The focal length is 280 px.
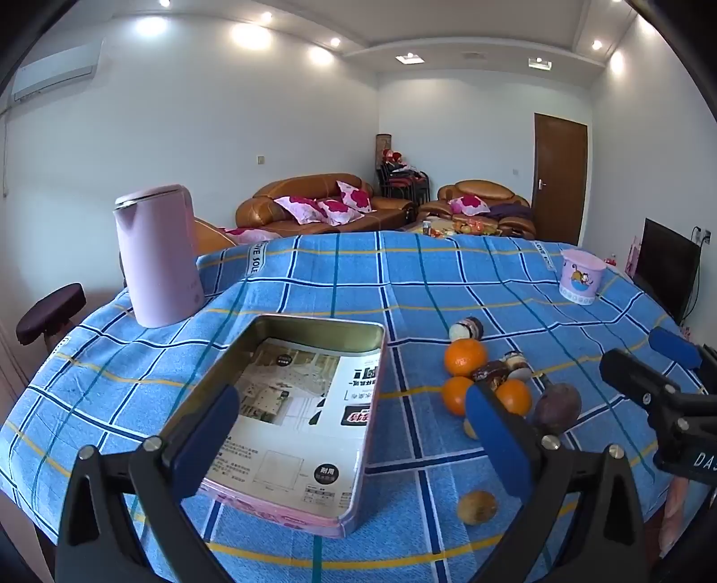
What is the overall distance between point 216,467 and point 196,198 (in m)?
2.47

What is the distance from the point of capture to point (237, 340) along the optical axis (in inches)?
10.35

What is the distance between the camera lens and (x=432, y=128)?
355.2cm

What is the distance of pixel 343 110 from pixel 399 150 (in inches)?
48.53

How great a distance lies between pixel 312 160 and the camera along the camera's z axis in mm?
3012

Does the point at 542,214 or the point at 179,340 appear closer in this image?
the point at 179,340

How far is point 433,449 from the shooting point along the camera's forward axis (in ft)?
0.64

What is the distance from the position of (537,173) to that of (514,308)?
13.616ft

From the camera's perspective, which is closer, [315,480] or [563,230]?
[315,480]

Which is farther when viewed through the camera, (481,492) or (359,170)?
(359,170)

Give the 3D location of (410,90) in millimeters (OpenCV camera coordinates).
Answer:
(989, -3576, 3404)

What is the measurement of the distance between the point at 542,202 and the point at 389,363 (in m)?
4.33

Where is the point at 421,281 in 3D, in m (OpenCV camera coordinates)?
(0.122, -0.044, 0.463)

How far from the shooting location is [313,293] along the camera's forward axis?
1.446 ft

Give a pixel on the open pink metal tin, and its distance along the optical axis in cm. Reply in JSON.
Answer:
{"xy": [358, 489], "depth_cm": 13.6}

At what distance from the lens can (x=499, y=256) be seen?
498mm

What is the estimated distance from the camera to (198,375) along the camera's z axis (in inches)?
10.76

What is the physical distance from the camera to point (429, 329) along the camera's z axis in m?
0.34
